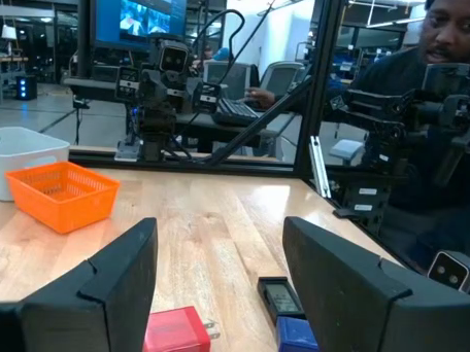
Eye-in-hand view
Say the move that gets the fingers lined up with the red charger block at (177, 332). Answer in a sentence.
Depth aside, aligning with the red charger block at (177, 332) needs a move of 1.9 cm to the left and 16.9 cm down.
Compute the distance along the gripper's forward axis from the finger tips to the red charger block at (177, 332). Answer in a sentence.
Looking down the gripper's axis, the fingertips are behind the red charger block at (177, 332) by 11.9 cm.
